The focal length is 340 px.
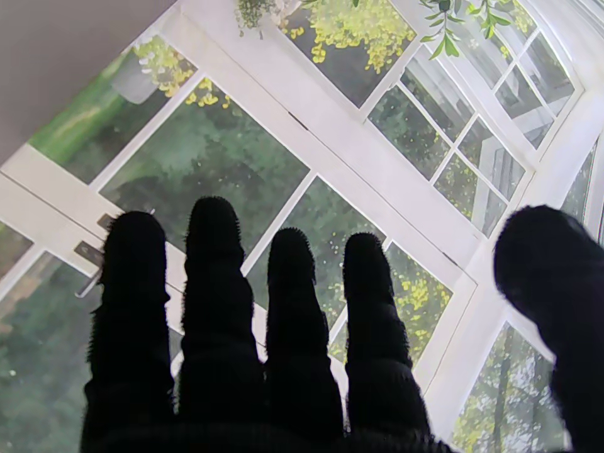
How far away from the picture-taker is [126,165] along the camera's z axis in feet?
1.356

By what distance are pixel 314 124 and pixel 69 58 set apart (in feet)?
1.038

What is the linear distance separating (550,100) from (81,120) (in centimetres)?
85.4

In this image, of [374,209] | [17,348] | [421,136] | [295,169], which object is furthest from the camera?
[421,136]

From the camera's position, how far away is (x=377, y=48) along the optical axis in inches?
22.53

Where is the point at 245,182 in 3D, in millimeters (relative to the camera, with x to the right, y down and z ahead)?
(-79, -62, 472)

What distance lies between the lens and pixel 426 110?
61.1 centimetres

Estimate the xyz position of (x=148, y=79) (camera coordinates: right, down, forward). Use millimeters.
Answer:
(-198, -190, 427)

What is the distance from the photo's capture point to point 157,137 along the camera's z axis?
0.430 m

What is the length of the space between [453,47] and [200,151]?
498 millimetres

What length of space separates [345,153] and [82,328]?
43.0 cm

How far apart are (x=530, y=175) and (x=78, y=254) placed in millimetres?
802

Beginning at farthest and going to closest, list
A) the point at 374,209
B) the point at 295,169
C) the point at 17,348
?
the point at 374,209 → the point at 295,169 → the point at 17,348

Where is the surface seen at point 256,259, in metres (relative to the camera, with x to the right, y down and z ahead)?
(-0.063, 0.045, 0.471)

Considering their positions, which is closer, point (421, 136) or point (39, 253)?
point (39, 253)

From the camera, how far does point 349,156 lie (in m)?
0.542

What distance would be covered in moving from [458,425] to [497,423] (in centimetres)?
9.4

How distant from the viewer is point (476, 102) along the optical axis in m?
0.656

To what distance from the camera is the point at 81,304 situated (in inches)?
15.38

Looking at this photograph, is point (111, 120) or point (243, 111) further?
point (243, 111)

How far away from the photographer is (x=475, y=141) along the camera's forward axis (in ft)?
2.146

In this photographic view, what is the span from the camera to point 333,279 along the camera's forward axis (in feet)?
1.715

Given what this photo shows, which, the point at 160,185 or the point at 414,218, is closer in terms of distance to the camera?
the point at 160,185
